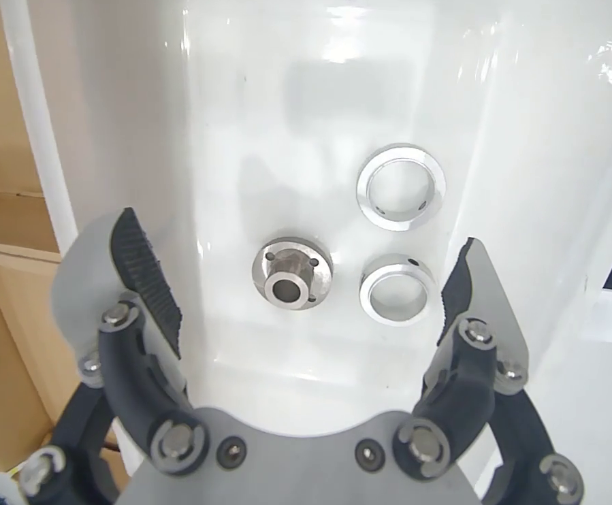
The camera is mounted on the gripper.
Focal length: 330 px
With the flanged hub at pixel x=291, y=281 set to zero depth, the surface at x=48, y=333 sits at 10 centimeters.
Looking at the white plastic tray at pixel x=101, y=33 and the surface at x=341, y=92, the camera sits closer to the white plastic tray at pixel x=101, y=33.
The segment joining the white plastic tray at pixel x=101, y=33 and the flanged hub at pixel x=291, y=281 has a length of 16 centimeters.
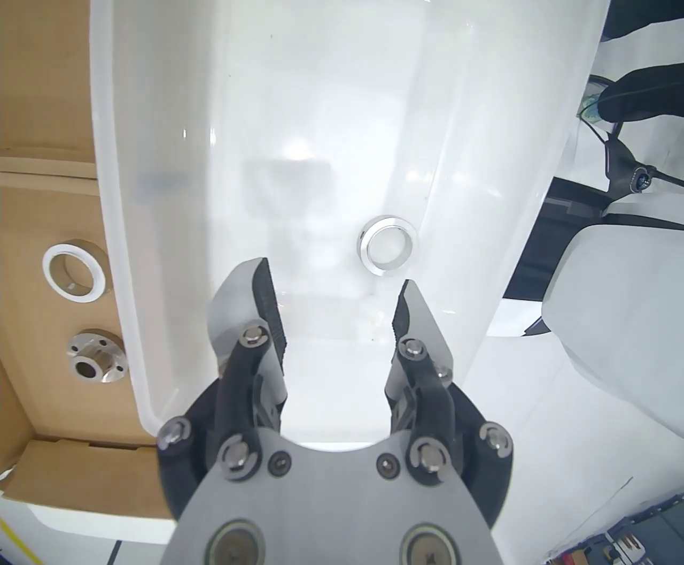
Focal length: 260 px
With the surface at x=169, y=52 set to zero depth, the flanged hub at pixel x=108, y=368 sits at 10 centimeters.
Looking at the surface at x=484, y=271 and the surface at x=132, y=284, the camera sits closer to the surface at x=132, y=284.
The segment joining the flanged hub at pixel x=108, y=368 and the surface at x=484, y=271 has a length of 31 centimeters.
